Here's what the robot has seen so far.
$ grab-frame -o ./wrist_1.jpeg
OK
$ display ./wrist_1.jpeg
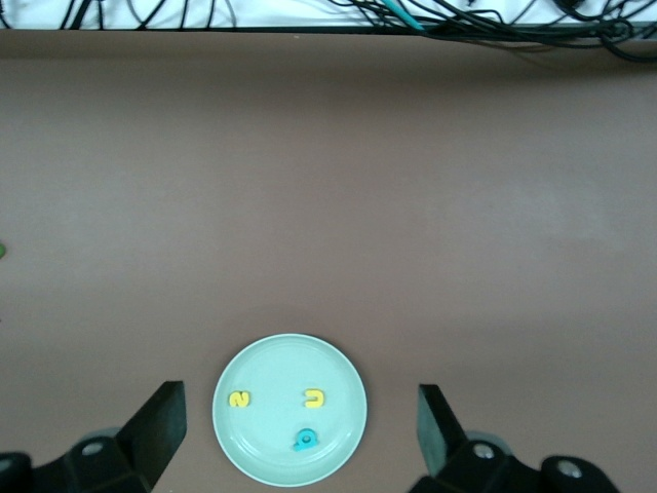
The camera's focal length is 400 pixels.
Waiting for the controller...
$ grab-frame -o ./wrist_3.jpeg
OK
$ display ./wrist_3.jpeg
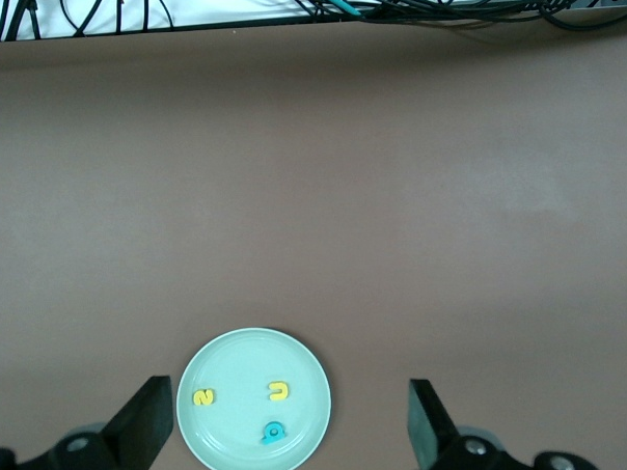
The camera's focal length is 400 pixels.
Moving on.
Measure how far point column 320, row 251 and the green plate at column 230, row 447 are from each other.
28.7 centimeters
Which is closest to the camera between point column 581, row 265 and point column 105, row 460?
point column 105, row 460
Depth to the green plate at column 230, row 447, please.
52.8 centimeters
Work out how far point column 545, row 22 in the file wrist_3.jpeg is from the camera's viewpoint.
57.6 centimeters
